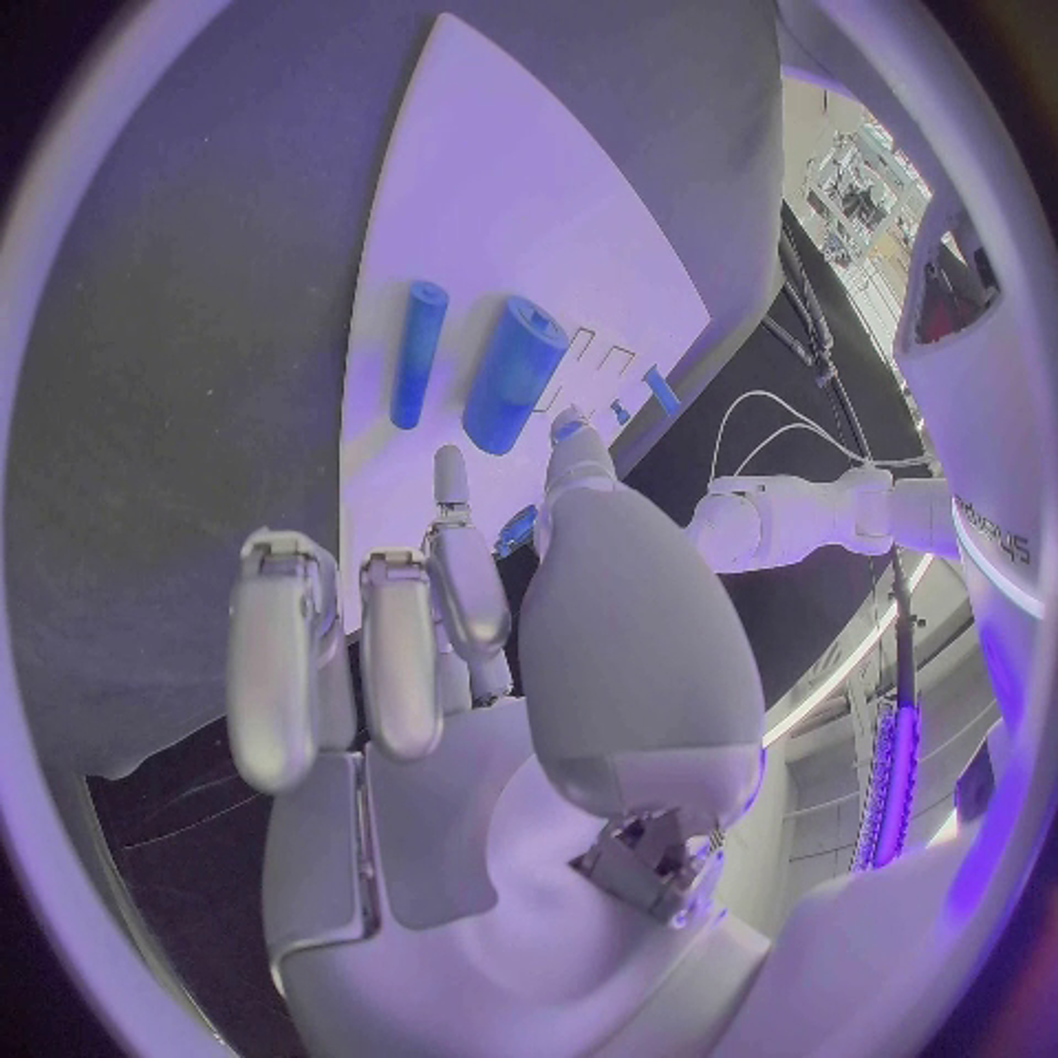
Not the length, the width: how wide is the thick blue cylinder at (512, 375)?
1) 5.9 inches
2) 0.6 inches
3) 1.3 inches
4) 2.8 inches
3) 1.3 inches

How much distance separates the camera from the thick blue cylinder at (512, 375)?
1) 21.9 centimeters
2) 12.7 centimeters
2) 12.7 centimeters

